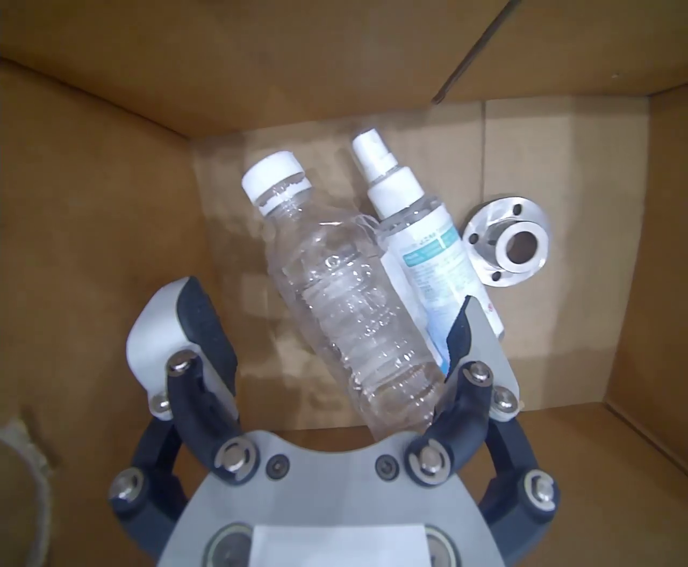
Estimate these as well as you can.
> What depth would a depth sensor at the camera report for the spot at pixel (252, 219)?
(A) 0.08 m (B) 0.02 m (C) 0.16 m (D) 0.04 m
C
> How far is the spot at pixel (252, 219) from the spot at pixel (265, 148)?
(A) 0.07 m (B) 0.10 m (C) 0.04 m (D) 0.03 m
C
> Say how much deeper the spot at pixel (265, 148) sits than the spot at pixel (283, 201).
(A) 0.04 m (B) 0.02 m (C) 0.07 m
A
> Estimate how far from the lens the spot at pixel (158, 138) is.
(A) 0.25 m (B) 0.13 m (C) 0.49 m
B
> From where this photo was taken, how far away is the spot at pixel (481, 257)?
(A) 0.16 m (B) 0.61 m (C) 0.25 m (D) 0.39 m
A
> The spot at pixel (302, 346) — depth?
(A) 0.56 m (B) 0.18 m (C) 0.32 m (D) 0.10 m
B
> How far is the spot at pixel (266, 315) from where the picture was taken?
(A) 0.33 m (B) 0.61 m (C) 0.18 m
C
